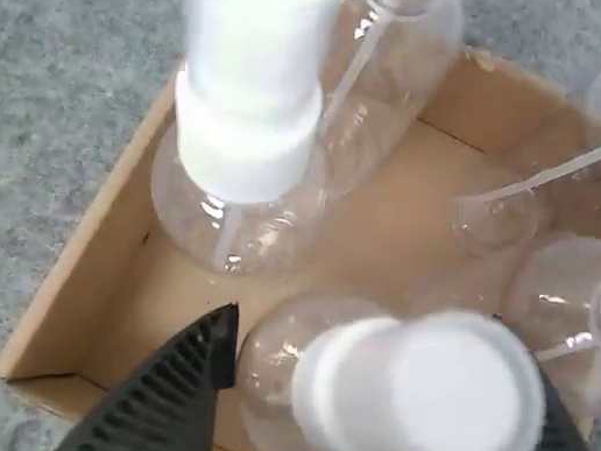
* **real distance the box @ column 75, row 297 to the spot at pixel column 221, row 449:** 76mm
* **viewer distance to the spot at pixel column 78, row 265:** 150mm
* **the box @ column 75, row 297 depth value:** 158mm
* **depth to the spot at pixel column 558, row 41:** 235mm
